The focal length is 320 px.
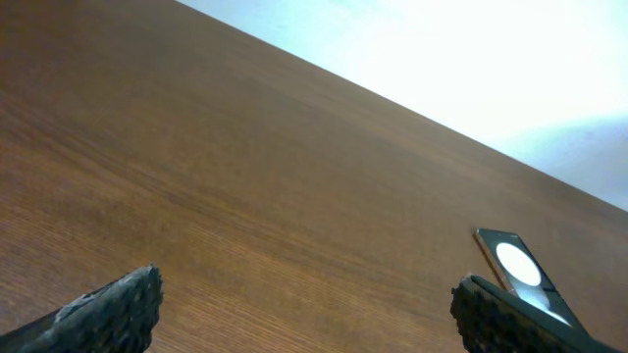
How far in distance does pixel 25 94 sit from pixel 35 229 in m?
0.16

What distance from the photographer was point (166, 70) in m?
0.41

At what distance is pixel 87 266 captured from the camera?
0.702 feet

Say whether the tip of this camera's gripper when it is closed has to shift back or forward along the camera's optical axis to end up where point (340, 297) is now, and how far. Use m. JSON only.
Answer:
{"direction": "forward", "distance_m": 0.170}

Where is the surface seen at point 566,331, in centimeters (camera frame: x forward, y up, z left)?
(6.3, -3.1, -5.0)

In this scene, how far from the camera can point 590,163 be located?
1.922ft

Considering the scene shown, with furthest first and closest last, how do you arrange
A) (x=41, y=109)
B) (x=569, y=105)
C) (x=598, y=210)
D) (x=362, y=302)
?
(x=598, y=210), (x=569, y=105), (x=41, y=109), (x=362, y=302)

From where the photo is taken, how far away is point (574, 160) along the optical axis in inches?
23.24

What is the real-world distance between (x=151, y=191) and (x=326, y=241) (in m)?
0.16

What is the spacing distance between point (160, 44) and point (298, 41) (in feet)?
0.78

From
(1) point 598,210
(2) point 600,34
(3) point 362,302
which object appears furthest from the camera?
(1) point 598,210

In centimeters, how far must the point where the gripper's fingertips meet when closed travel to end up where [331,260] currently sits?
19.8

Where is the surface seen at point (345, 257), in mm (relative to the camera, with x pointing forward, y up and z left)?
(297, -75, -29)

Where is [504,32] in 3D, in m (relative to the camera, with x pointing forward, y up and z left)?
(0.497, 0.228, -0.300)

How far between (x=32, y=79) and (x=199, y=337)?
0.31m

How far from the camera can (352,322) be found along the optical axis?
0.25 meters

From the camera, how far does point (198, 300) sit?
0.734ft

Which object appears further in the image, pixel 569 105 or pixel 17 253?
pixel 569 105

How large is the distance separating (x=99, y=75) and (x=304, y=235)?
0.29 meters

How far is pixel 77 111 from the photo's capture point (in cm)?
30.7

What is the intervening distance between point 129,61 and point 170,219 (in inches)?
9.91

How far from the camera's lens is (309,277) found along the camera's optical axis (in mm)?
268

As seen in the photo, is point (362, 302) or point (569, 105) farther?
point (569, 105)

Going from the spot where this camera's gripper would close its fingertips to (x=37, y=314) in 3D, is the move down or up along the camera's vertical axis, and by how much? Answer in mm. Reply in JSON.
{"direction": "down", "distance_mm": 48}

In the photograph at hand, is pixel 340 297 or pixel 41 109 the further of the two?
pixel 41 109

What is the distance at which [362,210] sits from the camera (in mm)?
351

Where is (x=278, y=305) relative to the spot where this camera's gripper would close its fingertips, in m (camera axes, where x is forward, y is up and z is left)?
(0.146, -0.064, 0.027)
